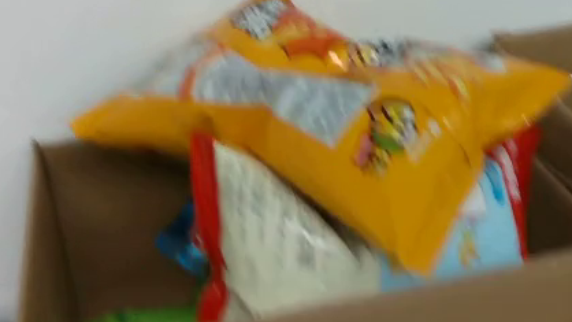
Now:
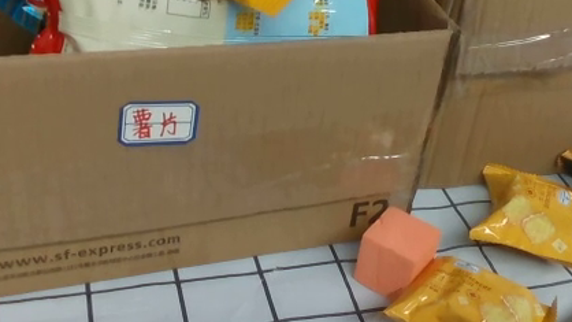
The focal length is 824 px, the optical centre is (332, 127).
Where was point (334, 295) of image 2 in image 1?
out of view
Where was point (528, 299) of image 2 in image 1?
out of view
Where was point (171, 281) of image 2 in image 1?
out of view
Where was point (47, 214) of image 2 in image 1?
out of view
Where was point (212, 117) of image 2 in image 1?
out of view
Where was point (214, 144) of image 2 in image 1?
out of view
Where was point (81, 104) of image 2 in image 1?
out of view
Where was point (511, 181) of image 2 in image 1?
out of view
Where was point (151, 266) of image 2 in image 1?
out of view
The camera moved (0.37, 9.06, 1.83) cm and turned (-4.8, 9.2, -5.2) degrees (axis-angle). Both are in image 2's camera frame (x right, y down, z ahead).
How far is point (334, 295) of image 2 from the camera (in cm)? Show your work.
Match in image 1: out of view, so can't triangulate
Depth ≈ 49.4 cm
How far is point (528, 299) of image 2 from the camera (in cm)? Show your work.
Match in image 1: out of view, so can't triangulate
Depth ≈ 46.0 cm
